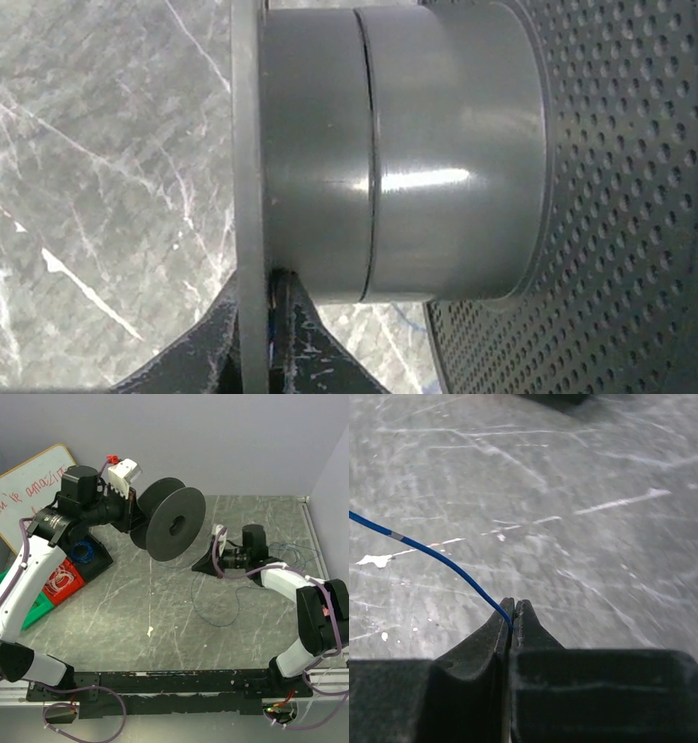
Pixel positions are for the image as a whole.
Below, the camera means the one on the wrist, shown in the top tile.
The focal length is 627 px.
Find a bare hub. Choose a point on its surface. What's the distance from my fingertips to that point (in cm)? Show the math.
Where the fingertips would meet: at (272, 283), depth ≈ 14.9 cm
Bare hub: at (407, 147), depth ≈ 13.4 cm
Ahead = object depth − fingertip depth = 13.4 − 14.9 = -1.5 cm
Right of the fingertips ≈ 3.0 cm
Down from the fingertips ≈ -3.1 cm
Distance = √(ahead² + right² + down²) = √((-1.5)² + 3.0² + (-3.1)²) = 4.6 cm
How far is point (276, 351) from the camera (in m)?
0.096
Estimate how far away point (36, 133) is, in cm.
49.5
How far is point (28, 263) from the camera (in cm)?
46.5
